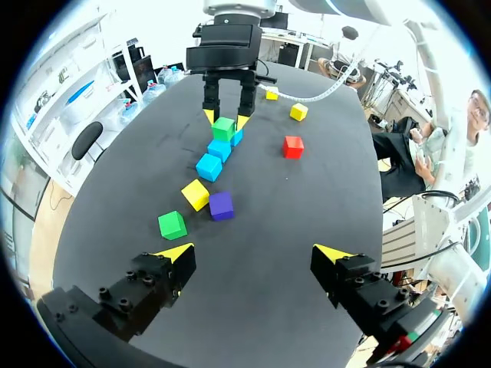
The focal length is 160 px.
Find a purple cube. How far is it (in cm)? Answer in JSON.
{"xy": [220, 201], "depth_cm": 21.7}
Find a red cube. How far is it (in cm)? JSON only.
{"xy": [292, 145], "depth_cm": 27.5}
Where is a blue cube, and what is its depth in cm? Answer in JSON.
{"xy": [209, 166], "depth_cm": 24.3}
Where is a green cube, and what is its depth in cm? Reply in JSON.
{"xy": [171, 222], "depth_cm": 19.7}
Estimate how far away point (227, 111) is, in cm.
36.3
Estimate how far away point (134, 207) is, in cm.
23.0
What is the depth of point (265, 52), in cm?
221.8
